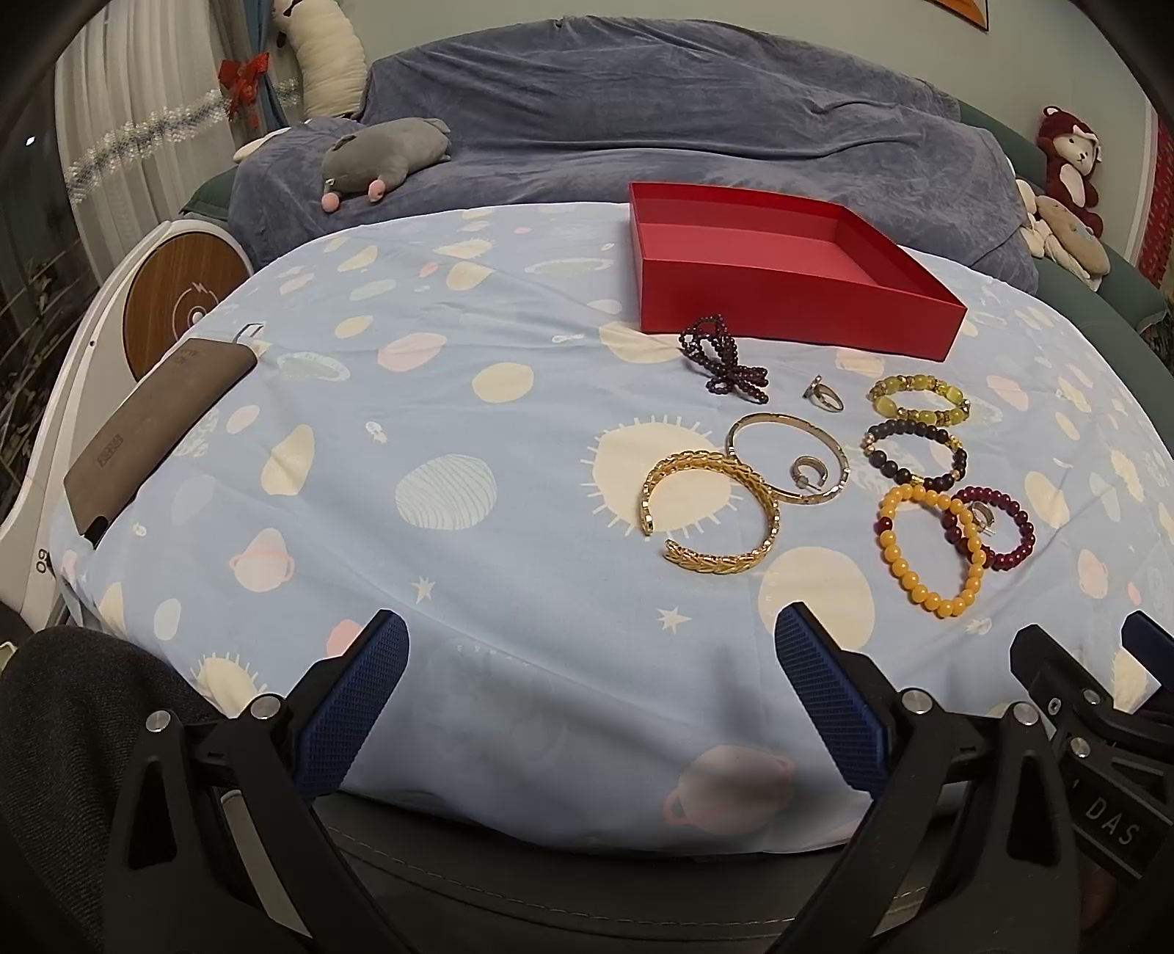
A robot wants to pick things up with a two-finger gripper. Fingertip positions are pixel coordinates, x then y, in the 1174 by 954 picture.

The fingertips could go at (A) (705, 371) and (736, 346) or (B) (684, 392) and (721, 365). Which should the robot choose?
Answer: A

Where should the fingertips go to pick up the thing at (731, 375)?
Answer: [[686, 366], [746, 351]]

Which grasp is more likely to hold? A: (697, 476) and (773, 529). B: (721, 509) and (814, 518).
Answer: B

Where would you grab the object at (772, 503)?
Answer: [[734, 523], [790, 567]]

